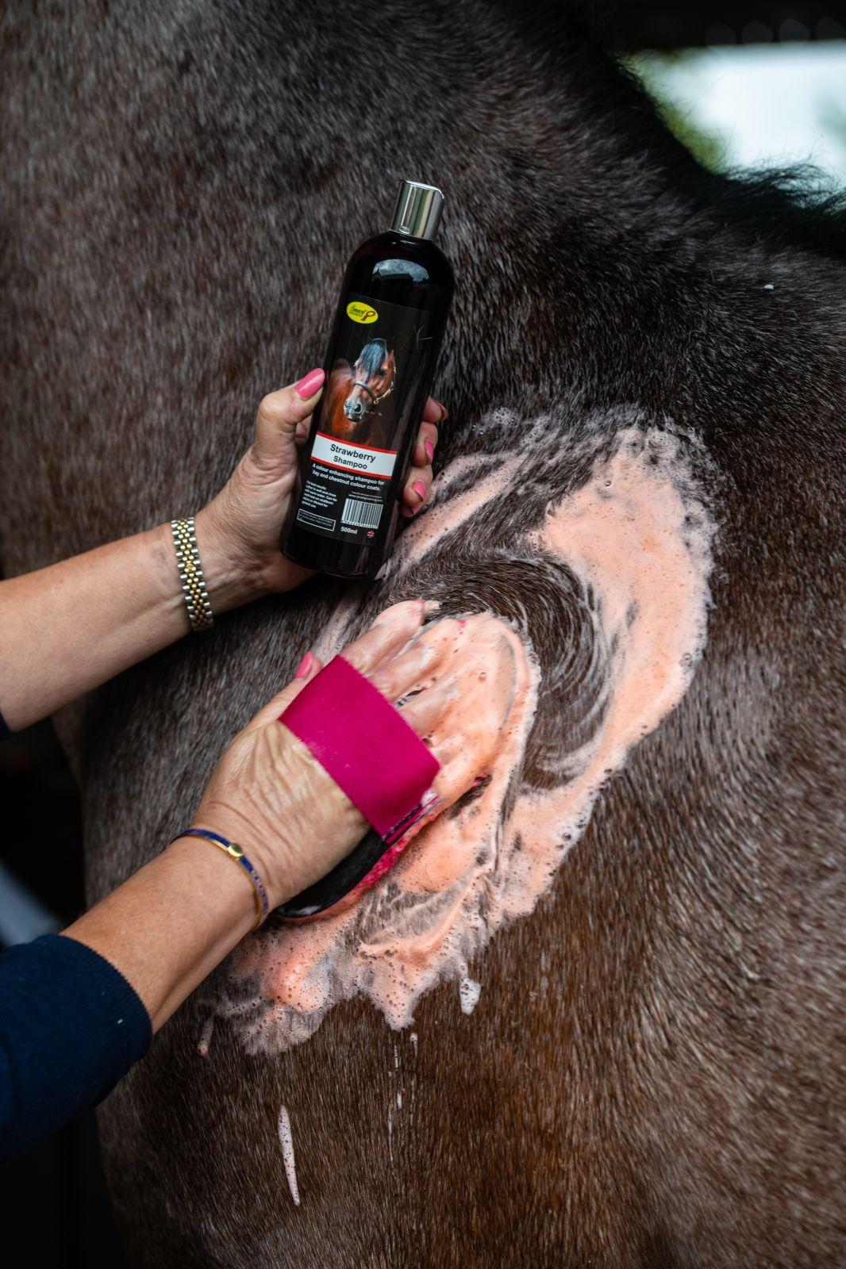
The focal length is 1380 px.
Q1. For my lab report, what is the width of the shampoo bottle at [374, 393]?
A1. Approx. 5.3 cm.

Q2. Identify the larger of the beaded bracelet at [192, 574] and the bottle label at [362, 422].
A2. The bottle label.

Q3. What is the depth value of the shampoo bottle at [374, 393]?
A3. Approx. 74.1 cm.

